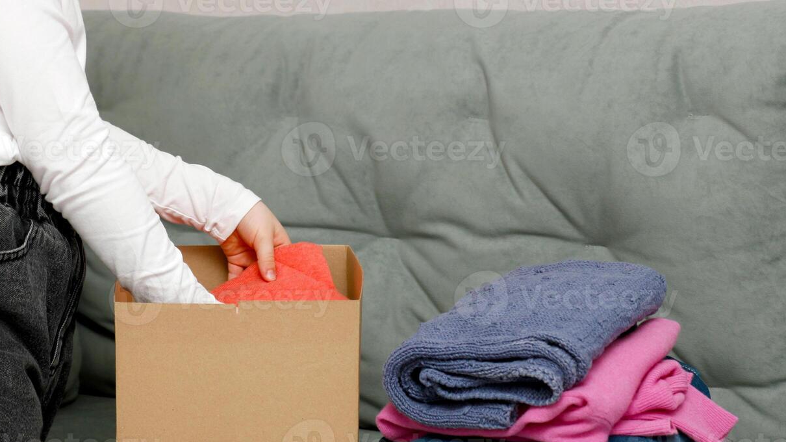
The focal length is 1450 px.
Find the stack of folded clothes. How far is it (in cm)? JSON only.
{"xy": [554, 435], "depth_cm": 140.9}
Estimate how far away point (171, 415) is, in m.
1.483
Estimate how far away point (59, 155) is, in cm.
142.2
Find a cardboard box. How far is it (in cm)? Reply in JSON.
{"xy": [238, 423], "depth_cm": 149.0}
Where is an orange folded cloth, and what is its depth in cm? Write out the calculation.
Pixel: (288, 281)
Opposite edges: (211, 291), (329, 270)
Size in the image = sqrt((329 - 211)^2 + (291 - 270)^2) = 120 px
True size ≈ 13.4 cm
Distance from the camera = focal length * true size / size in the image = 1450 * 13.4 / 120 = 161.9 cm
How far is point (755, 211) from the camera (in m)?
1.704
